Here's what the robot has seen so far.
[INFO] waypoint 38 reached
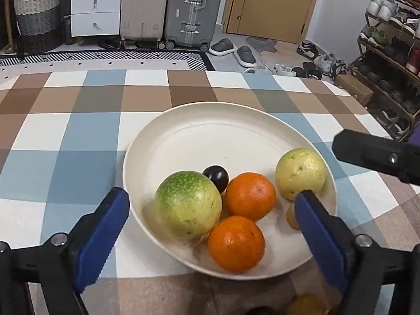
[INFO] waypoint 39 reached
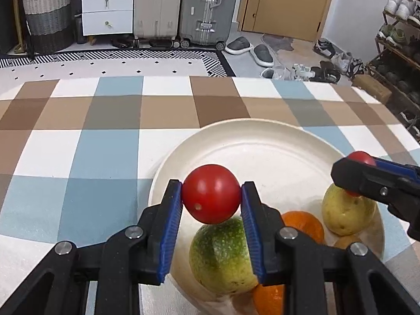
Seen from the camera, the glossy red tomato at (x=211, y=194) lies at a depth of 10.7 cm.
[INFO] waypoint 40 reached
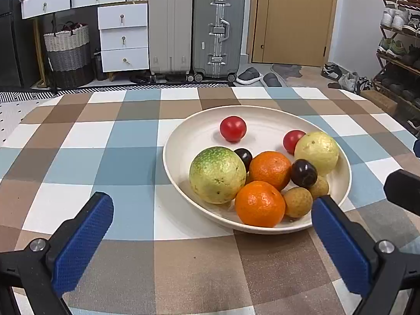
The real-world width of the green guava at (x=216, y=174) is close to 5.0 cm.
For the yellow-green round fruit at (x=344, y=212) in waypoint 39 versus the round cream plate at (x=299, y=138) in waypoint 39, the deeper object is the round cream plate.
